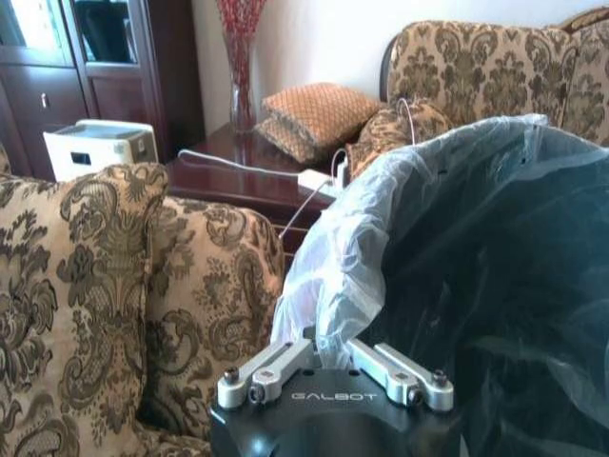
the spot at (339, 153) distance to camera (meters) = 1.18
Euclidean distance the spot at (46, 47) to the spot at (583, 93) (meters) = 2.59
nearest to cam (the spot at (29, 29)|the spot at (583, 93)) = spot at (583, 93)
depth to the spot at (58, 37) (meters) = 1.61
viewer distance to the spot at (288, 42) (meters) = 1.74
the spot at (151, 206) distance from viewpoint (meters) = 0.54
